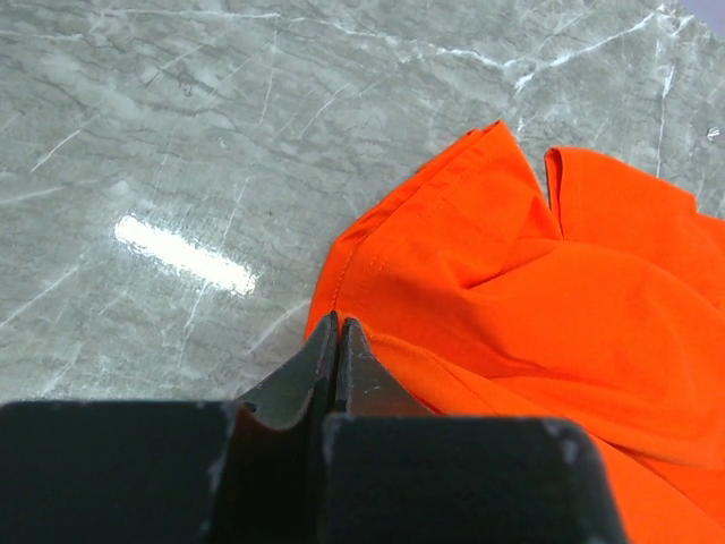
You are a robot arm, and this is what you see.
Relative to the camera, is the surface at [485, 108] nearer than the surface at [184, 468]?
(a) No
(b) Yes
Answer: a
Relative to the camera, is the surface at [34, 257] nearer than the surface at [131, 426]?
(a) No
(b) Yes
Answer: a
I'm wondering how far the surface at [34, 257] is from the surface at [131, 426].
(a) 16 cm
(b) 23 cm
Answer: b
How far does the surface at [309, 306] lie from the point of view of this shot?
(a) 43 cm
(b) 25 cm
(c) 74 cm
Answer: b
what depth is the surface at [59, 132] at
(a) 100 cm
(b) 47 cm
(c) 213 cm
(d) 22 cm
Answer: d
Measure the straight-line distance from the surface at [309, 306] to the surface at [59, 132].
(a) 29 cm
(b) 16 cm
(c) 8 cm
(d) 4 cm
Answer: b
